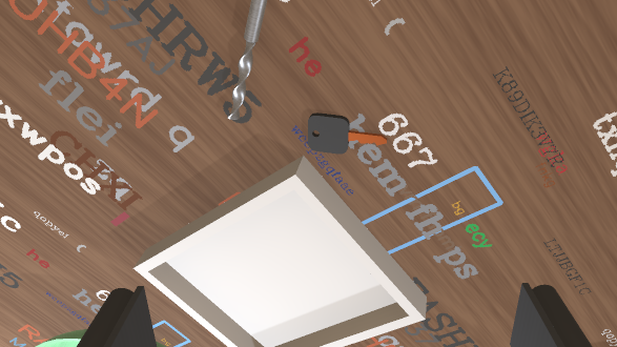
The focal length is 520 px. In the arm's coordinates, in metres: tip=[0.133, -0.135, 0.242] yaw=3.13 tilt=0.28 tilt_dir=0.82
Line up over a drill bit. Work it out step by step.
Drill bit: at (252, 32)
Where the gripper would land: (392, 64)
Error right in the image ≈ -0.067 m
Error up in the image ≈ 0.014 m
Image right, in the arm's axes = (cos(yaw), sin(yaw)) = (cos(3.13), sin(3.13)) = (-1.000, 0.012)
Image up, in the arm's axes = (-sin(yaw), cos(yaw)) = (-0.012, -1.000)
Move = error right × image right + error up × image up = -0.067 × (-1.000, 0.012) + 0.014 × (-0.012, -1.000) = (0.067, -0.015) m
Goal = tip + move = (0.133, -0.135) + (0.067, -0.015) = (0.200, -0.150) m
Length of the move = √(0.067² + (-0.015)²) = 0.069 m
Lined up before the move (within 0.02 m)? 0.069 ≥ 0.02, so no
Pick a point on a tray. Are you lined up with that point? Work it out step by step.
Tray: at (284, 272)
Where the gripper would land: (392, 64)
Error right in the image ≈ -0.063 m
Error up in the image ≈ -0.153 m
Image right, in the arm's axes = (cos(yaw), sin(yaw)) = (cos(3.13), sin(3.13)) = (-1.000, 0.012)
Image up, in the arm's axes = (-sin(yaw), cos(yaw)) = (-0.012, -1.000)
Move = error right × image right + error up × image up = -0.063 × (-1.000, 0.012) + (-0.153) × (-0.012, -1.000) = (0.065, 0.152) m
Goal = tip + move = (0.133, -0.135) + (0.065, 0.152) = (0.198, 0.017) m
Length of the move = √(0.065² + 0.152²) = 0.165 m
Lined up (within 0.02 m)? 0.165 ≥ 0.02, so no
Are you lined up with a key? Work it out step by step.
Key: at (336, 134)
Where the gripper would land: (392, 64)
Error right in the image ≈ -0.027 m
Error up in the image ≈ -0.040 m
Image right, in the arm's axes = (cos(yaw), sin(yaw)) = (cos(3.13), sin(3.13)) = (-1.000, 0.012)
Image up, in the arm's axes = (-sin(yaw), cos(yaw)) = (-0.012, -1.000)
Move = error right × image right + error up × image up = -0.027 × (-1.000, 0.012) + (-0.040) × (-0.012, -1.000) = (0.027, 0.040) m
Goal = tip + move = (0.133, -0.135) + (0.027, 0.040) = (0.160, -0.095) m
Length of the move = √(0.027² + 0.040²) = 0.048 m
Lined up (within 0.02 m)? 0.048 ≥ 0.02, so no
